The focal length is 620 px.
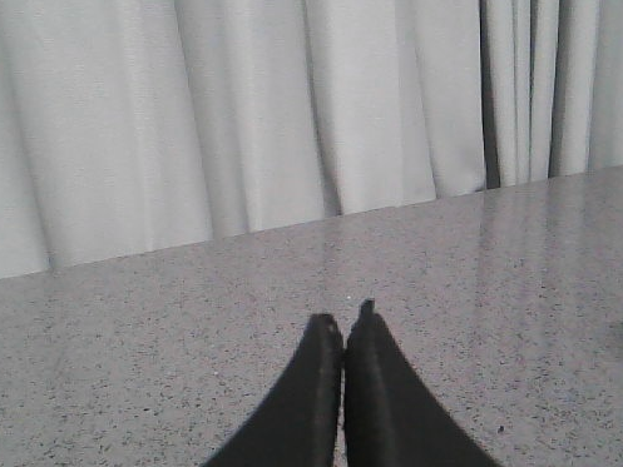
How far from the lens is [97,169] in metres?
0.620

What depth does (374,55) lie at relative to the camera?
0.675 m

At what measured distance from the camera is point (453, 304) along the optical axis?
0.502 metres

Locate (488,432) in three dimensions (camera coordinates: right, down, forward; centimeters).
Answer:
(10.1, 11.3, 35.9)

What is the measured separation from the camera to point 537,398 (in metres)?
0.383

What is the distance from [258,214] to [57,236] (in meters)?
0.200

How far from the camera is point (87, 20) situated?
0.570 metres

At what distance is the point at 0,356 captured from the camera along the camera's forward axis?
46.6cm

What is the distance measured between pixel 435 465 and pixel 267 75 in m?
0.596

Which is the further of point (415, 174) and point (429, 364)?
point (415, 174)

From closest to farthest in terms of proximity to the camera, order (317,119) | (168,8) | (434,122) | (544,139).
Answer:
(168,8), (317,119), (434,122), (544,139)

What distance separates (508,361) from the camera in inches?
16.62

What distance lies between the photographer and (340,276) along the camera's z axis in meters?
0.564

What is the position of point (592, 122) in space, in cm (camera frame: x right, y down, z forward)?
(40.3, -16.0, 86.2)

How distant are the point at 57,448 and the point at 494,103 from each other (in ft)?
2.090

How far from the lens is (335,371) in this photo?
9.3cm

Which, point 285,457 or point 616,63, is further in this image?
point 616,63

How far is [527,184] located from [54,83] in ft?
1.857

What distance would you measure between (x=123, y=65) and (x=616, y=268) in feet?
1.596

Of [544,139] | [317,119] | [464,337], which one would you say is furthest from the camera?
[544,139]

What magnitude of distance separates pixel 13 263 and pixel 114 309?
139mm

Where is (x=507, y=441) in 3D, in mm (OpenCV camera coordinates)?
(109, 115, 351)

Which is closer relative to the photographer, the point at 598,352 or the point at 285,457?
the point at 285,457
